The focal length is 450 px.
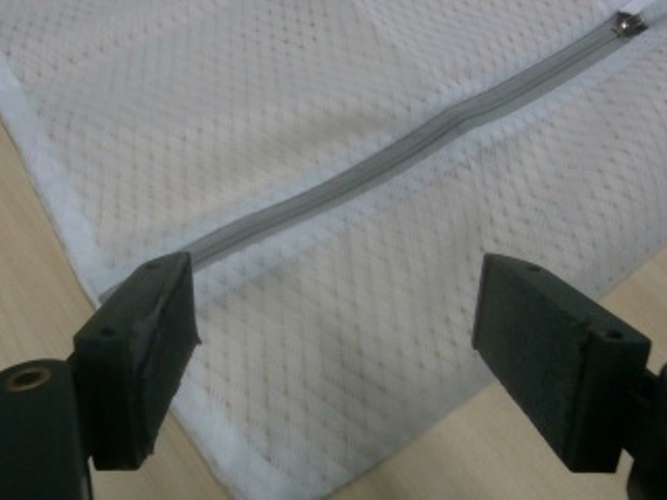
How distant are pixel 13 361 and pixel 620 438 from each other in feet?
0.519

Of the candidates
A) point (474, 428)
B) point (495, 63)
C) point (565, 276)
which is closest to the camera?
point (474, 428)

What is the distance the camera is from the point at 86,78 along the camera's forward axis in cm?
18.3

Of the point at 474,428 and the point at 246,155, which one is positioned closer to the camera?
the point at 474,428

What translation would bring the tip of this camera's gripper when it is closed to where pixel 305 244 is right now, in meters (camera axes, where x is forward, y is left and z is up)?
(0.048, 0.009, 0.008)

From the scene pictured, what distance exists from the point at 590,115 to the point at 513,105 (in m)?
0.032

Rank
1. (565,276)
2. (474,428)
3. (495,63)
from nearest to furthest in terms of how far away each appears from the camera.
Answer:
(474,428)
(565,276)
(495,63)

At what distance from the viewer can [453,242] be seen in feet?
0.546

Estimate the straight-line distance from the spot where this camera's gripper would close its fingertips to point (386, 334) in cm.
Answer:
4.7

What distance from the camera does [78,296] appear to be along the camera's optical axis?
0.146m

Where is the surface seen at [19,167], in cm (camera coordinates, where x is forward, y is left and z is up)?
(16.4, 12.1, 3.2)

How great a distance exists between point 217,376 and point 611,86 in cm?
20.1

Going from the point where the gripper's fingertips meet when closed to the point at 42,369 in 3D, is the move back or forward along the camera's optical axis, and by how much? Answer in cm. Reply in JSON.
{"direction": "back", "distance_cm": 5.0}

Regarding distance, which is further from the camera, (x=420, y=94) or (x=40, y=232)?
(x=420, y=94)

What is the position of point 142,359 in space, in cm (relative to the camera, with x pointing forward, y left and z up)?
(6.5, 2.9, -1.6)

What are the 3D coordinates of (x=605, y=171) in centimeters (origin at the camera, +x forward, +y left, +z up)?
(18.6, -10.5, 3.0)

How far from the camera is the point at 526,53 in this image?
20.7cm

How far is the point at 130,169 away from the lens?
0.167 metres

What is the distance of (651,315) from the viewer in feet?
0.534

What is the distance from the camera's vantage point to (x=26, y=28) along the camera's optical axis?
192 mm

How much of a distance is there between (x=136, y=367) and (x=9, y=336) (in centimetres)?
10.7

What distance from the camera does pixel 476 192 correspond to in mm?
176

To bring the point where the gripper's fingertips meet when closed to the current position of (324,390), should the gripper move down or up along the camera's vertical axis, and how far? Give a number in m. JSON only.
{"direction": "down", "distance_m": 0.037}

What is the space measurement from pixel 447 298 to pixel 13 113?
18.5cm

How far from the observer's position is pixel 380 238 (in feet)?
0.539

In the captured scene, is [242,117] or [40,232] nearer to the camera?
[40,232]

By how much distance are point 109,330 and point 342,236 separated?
106 millimetres
